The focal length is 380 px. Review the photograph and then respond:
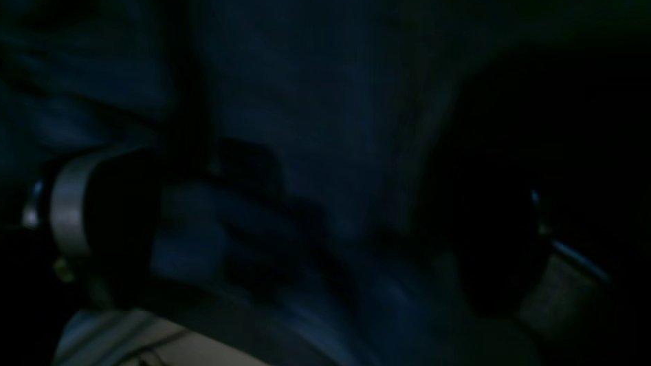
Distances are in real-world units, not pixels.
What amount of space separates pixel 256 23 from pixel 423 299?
4.10 inches

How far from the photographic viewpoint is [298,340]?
0.145m

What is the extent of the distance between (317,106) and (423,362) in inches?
4.08

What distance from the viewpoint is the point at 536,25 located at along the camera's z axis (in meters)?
0.087

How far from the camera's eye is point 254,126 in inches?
5.06

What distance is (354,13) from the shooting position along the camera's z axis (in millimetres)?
101

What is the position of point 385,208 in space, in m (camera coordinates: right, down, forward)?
(0.019, 0.008, 0.122)

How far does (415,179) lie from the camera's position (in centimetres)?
11.4

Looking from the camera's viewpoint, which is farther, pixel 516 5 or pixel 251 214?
pixel 251 214

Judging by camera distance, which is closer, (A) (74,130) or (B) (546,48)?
(B) (546,48)

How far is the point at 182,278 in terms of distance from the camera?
0.170 meters

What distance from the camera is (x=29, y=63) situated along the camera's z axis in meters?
0.134

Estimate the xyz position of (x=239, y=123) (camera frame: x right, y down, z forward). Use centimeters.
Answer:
(-3.0, -2.0, 13.1)

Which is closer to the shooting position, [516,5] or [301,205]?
[516,5]

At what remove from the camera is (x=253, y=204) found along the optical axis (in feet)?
0.400

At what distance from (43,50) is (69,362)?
29.7 centimetres

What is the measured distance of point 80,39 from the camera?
0.128 m

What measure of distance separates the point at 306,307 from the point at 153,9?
0.376 ft

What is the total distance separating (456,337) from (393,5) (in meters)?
0.108

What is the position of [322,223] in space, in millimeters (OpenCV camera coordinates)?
(-1, 13, 119)

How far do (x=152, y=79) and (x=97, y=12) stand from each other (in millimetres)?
30
